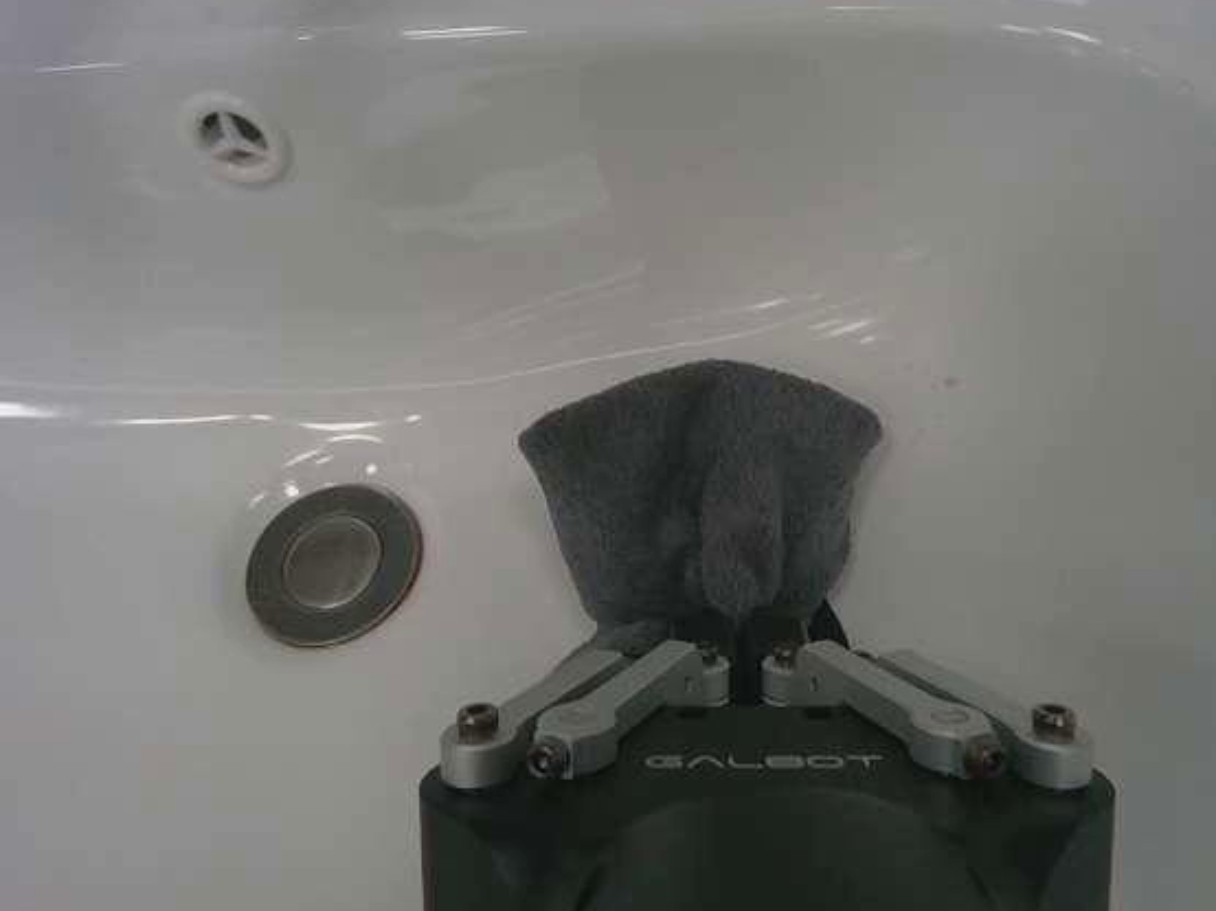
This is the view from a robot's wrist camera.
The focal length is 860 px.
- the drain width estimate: 5.9 centimetres
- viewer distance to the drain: 28.8 centimetres
